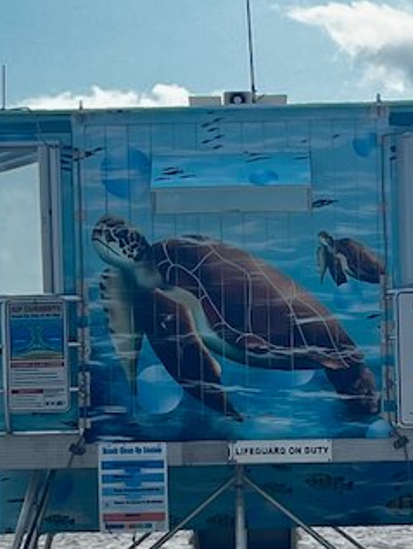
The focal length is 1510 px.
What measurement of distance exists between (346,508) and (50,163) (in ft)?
11.0

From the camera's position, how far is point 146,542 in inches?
718

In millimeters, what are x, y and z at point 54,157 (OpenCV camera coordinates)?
(-1071, -821, 10644)

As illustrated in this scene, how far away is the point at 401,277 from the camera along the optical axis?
10624 mm

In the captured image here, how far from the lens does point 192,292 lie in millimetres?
10586

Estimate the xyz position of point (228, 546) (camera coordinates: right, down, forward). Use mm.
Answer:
(219, 2650, 14649)

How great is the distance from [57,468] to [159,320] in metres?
1.29

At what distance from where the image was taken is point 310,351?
1056 cm

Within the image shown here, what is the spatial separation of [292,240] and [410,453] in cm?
169

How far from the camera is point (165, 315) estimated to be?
10.6 metres

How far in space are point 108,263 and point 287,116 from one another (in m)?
1.65

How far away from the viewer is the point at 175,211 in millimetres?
10604

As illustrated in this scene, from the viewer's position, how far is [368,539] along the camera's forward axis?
1691 centimetres

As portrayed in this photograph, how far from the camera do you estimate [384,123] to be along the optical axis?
10.7 meters

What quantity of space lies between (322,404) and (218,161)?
1.86 metres

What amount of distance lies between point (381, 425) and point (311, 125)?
2.18 m

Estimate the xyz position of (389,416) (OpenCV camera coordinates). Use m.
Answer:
(1.29, 1.00, 10.57)

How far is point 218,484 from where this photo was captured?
36.6 feet
